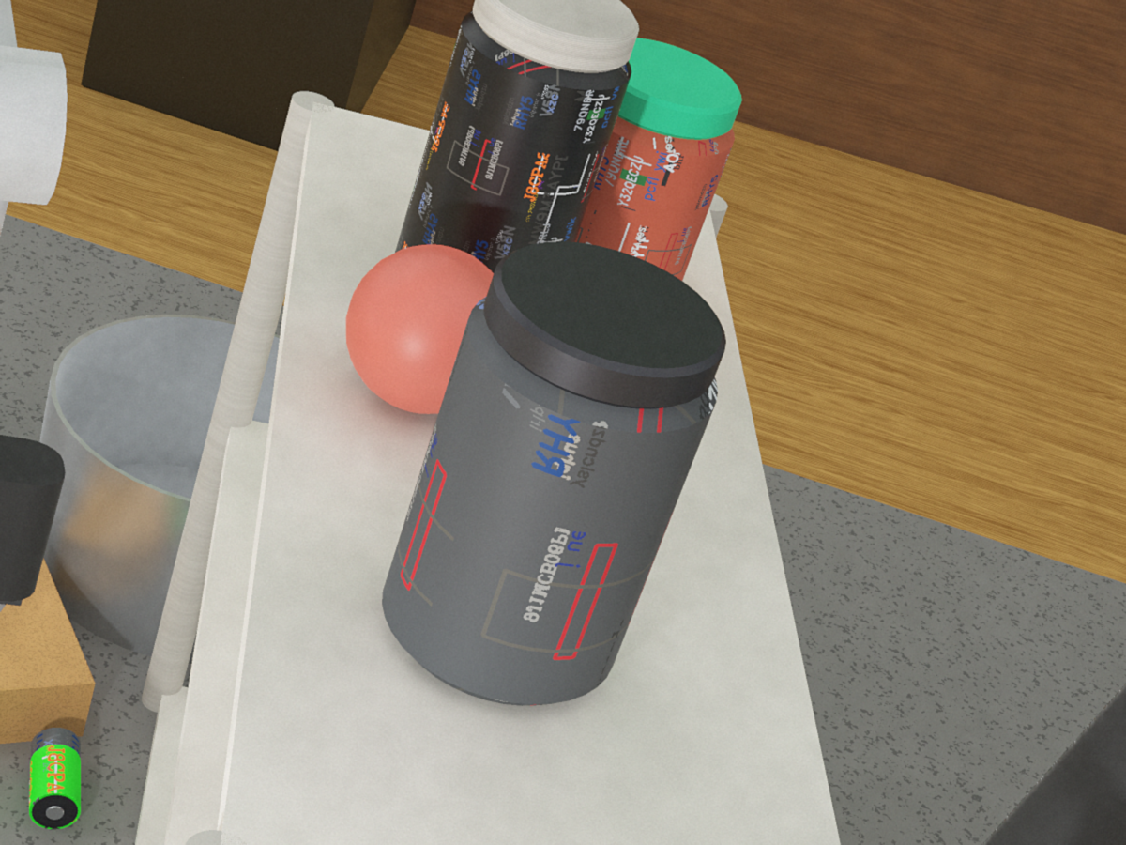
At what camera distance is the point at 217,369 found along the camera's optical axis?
1.415 m

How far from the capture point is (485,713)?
0.729m

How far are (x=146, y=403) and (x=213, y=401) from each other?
0.042 metres

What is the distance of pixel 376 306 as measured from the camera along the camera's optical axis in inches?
32.78

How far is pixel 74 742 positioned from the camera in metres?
1.184

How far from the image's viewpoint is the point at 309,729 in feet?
2.289

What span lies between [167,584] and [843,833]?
0.429 m

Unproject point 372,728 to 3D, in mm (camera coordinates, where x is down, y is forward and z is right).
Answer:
(96, 707, -60)

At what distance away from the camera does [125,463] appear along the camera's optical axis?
4.702ft

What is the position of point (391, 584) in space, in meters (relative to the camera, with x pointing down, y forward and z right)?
(0.054, 0.742, -0.057)

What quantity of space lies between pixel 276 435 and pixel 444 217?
12.5 centimetres

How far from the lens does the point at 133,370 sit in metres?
1.393

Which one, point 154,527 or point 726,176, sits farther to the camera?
point 726,176

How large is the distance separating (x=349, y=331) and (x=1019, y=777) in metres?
0.752

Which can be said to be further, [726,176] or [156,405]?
[726,176]

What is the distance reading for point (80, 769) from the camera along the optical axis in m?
1.177
